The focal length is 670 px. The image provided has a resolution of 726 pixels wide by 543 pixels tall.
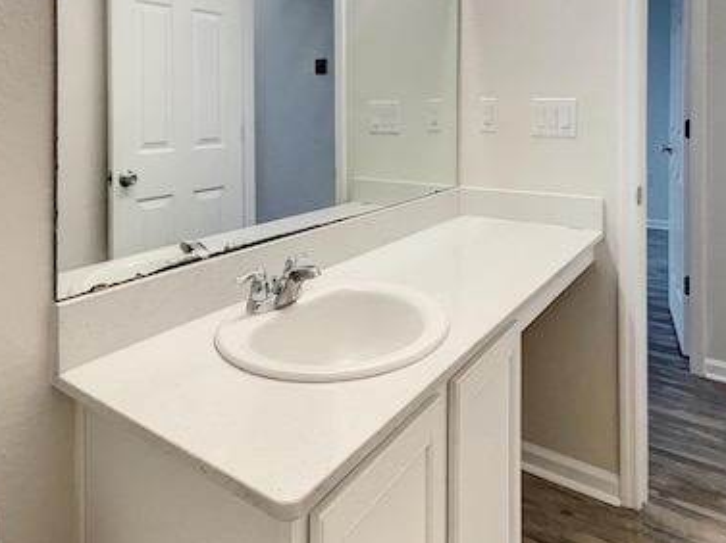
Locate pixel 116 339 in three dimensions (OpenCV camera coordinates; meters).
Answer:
(-0.38, 0.11, 1.07)

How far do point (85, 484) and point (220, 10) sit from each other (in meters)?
0.93

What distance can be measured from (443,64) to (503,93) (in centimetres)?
22

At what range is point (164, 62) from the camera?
1.26 m

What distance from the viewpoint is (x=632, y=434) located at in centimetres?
193

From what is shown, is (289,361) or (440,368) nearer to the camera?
(440,368)

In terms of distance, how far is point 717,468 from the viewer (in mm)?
2142

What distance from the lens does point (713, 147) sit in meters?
2.82

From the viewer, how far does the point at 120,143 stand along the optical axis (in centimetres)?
117

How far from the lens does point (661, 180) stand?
6473mm

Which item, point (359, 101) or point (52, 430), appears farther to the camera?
point (359, 101)

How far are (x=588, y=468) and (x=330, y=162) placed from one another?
1237 mm

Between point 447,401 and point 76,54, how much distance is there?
30.6 inches

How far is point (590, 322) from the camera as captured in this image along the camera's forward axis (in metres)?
2.00

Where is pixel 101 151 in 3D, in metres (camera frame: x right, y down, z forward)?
(-0.42, -0.20, 1.12)

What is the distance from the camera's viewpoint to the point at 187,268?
1.20 metres

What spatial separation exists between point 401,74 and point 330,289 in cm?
94

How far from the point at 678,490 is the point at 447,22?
5.46ft

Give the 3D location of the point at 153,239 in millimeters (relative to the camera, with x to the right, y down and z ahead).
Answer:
(-373, -56, 1222)

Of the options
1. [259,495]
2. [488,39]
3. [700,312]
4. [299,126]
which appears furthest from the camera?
[700,312]

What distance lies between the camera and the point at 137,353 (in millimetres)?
1067

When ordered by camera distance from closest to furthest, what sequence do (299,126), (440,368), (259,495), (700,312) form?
(259,495)
(440,368)
(299,126)
(700,312)

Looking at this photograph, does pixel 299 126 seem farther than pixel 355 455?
Yes
